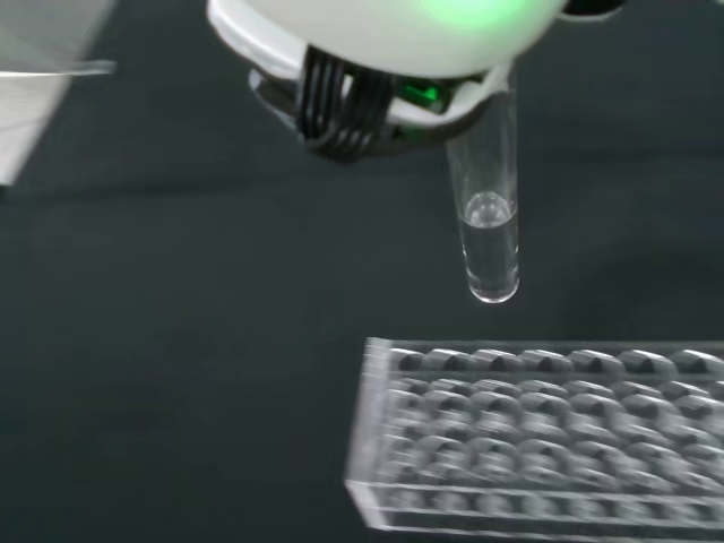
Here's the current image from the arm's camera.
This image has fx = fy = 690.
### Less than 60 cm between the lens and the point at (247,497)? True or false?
true

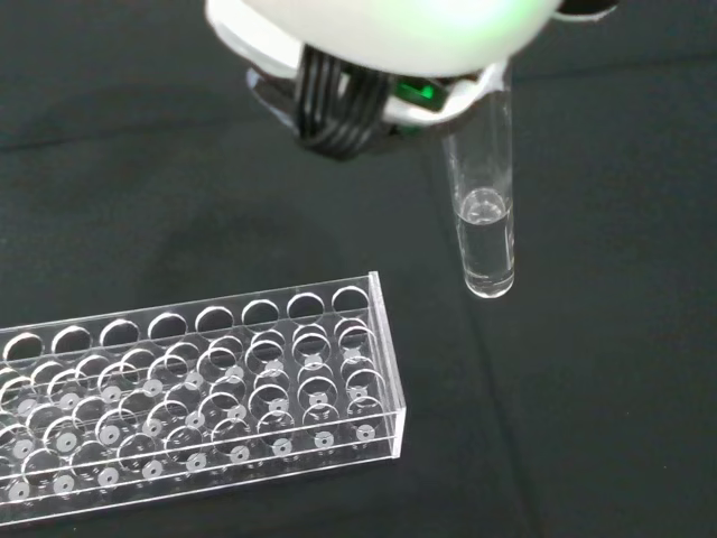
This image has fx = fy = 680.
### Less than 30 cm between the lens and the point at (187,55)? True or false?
false

